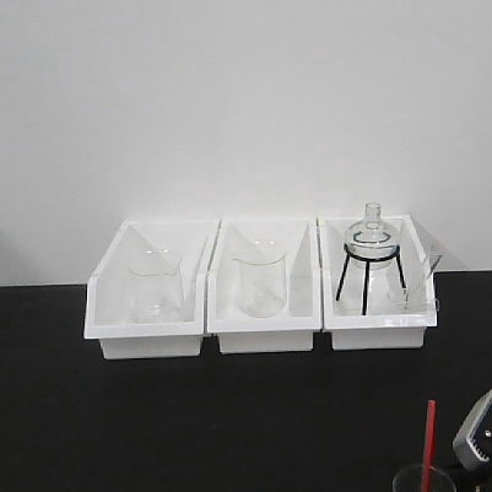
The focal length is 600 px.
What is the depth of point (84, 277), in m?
1.025
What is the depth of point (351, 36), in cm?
88.8
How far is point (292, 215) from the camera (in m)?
0.997
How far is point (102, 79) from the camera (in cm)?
89.8
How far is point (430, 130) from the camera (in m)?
0.947
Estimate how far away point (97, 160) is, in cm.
94.0
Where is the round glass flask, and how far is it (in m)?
(374, 246), 0.902 m
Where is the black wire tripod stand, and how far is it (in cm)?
(369, 258), 86.8 cm
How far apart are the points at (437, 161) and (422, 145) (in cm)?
3.8
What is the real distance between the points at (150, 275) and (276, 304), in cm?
22.1
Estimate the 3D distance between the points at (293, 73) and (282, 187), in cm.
18.4
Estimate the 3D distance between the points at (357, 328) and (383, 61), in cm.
39.7
